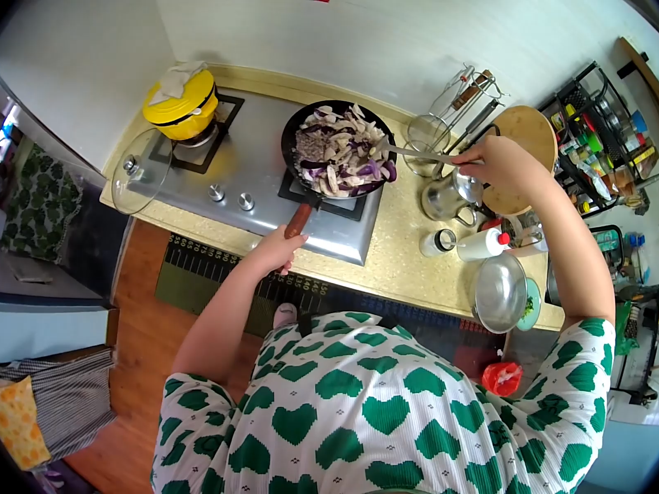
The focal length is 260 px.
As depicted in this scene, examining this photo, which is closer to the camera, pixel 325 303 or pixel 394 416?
pixel 394 416

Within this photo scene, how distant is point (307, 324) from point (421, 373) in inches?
10.01

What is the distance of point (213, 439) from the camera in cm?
18.9

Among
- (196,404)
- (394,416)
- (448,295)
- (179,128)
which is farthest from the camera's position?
(448,295)

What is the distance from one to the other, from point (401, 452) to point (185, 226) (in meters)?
0.69

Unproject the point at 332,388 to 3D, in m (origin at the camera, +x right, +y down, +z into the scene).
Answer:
(0.002, 0.151, 0.241)

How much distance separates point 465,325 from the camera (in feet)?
5.08

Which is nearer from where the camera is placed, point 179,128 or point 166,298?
point 179,128

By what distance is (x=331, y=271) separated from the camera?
65.8 cm

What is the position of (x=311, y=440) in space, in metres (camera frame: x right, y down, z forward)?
(-0.018, 0.180, 0.185)

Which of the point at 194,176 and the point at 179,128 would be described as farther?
the point at 194,176

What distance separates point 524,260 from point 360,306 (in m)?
0.97

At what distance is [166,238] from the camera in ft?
4.52

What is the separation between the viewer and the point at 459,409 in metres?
0.20

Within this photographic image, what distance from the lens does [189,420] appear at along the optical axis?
8.08 inches

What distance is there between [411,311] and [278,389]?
1415 mm

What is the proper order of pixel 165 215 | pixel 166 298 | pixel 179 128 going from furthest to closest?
pixel 166 298 > pixel 165 215 > pixel 179 128

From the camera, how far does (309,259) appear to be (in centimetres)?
65.6

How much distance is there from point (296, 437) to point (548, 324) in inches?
42.96

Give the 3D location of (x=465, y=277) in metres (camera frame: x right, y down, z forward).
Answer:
(0.419, 0.099, 0.708)

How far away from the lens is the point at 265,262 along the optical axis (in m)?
0.42

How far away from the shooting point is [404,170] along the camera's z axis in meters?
0.75

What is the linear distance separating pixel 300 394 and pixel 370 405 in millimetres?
72
